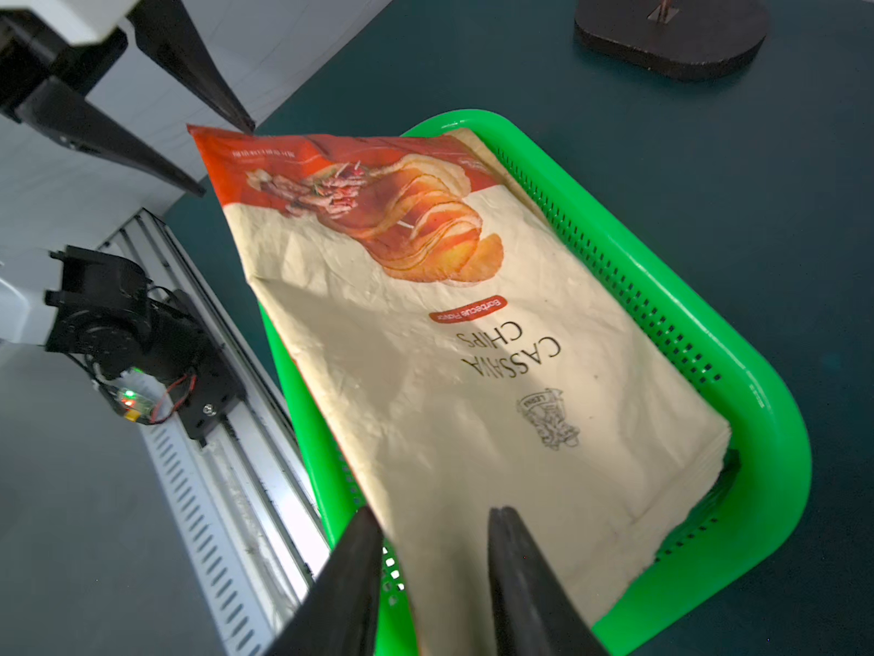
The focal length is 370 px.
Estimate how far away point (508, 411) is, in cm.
16.2
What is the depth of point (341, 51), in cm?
65.8
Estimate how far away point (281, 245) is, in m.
0.173
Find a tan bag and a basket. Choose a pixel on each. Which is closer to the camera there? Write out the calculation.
Tan bag: at (494, 390), depth ≈ 16.6 cm
Basket: at (738, 525), depth ≈ 18.9 cm
Compare the depths: 16.6 < 18.9
Answer: tan bag
